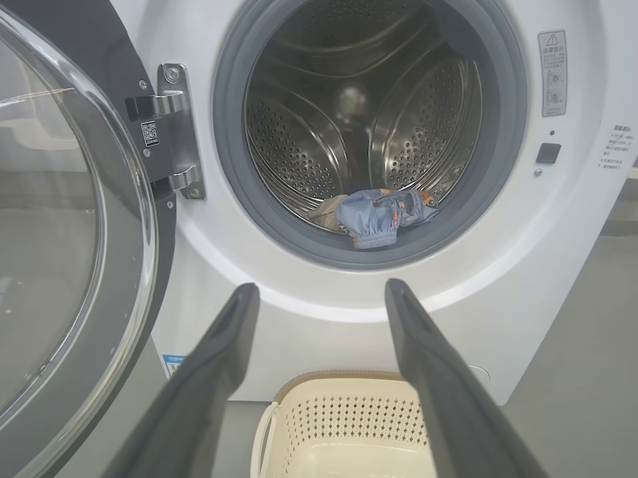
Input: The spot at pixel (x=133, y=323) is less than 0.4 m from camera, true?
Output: Yes.
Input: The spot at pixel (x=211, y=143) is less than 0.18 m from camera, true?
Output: No.
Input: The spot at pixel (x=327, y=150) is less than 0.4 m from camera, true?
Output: No.
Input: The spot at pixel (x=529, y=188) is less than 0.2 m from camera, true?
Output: No.
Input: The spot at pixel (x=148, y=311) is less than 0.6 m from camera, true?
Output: Yes.
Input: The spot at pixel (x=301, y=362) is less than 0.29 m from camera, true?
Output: No.
